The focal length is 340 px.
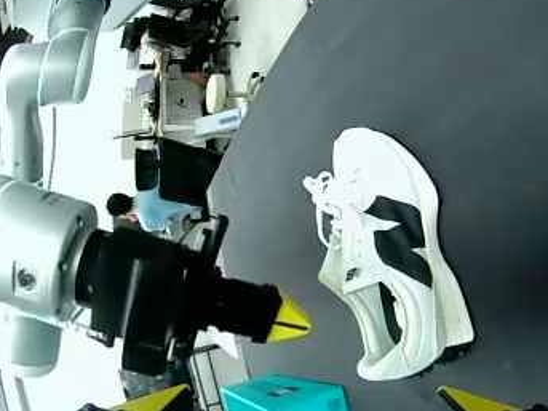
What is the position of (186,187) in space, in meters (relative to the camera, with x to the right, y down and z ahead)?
(-0.585, -0.129, 2.205)

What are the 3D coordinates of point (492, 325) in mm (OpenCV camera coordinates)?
(212, 110, 262)

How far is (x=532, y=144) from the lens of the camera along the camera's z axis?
0.227 meters

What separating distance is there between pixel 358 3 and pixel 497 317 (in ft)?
1.489

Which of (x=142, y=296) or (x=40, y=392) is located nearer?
(x=142, y=296)

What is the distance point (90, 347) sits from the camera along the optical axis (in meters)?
2.620

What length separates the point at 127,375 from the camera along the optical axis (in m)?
2.349

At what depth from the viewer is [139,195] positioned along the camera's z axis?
228.9 cm

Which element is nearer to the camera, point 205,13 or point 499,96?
point 499,96

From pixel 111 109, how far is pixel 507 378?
166.42 inches

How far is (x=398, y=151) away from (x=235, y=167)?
636 millimetres

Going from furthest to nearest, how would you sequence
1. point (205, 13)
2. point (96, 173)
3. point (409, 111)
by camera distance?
point (205, 13)
point (96, 173)
point (409, 111)

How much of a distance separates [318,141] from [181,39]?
343.9 centimetres

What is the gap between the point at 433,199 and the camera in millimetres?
326

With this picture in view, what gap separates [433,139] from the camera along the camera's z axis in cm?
33.4

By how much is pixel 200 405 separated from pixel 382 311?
260.0cm

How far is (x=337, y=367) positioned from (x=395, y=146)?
1.230ft

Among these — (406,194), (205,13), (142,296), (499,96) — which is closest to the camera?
(142,296)

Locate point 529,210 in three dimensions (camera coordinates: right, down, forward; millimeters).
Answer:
(219, -6, 233)

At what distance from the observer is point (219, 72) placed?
369.7cm

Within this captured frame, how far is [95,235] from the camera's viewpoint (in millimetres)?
227

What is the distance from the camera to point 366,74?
0.429 metres

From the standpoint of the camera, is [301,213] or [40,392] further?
[40,392]
